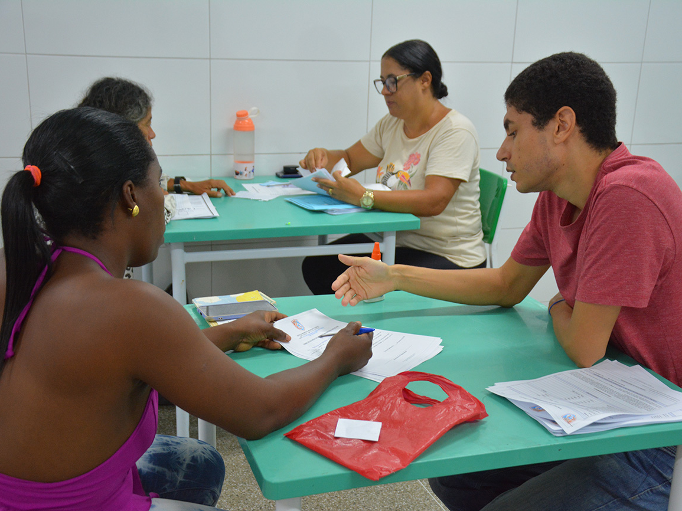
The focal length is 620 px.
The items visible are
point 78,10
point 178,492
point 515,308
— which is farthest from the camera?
point 78,10

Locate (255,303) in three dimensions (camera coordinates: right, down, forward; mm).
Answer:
(-201, 113, 1478)

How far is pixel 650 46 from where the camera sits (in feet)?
11.5

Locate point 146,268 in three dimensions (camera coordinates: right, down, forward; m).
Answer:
(-0.80, 0.06, 2.59)

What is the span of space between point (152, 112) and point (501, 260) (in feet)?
7.13

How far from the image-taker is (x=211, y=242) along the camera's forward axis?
312 cm

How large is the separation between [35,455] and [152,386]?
19cm

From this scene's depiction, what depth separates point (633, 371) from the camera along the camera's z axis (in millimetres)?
1215

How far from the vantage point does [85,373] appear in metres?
0.88

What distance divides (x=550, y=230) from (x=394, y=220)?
922 mm

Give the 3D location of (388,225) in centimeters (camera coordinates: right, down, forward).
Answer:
(18, -11, 234)

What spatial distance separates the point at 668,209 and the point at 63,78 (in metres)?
2.51

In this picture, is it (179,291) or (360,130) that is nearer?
(179,291)

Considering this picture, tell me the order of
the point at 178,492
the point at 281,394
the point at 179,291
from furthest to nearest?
the point at 179,291 → the point at 178,492 → the point at 281,394

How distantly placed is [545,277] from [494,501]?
2.71 meters

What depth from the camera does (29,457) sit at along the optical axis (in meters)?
0.90

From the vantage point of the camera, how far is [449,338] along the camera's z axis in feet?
4.47

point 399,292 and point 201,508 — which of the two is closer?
point 201,508

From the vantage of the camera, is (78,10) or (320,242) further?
(320,242)

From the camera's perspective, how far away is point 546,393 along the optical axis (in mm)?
1109

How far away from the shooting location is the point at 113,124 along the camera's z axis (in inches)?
38.1

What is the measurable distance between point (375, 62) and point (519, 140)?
1.86 m

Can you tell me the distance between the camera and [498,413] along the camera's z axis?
3.49ft
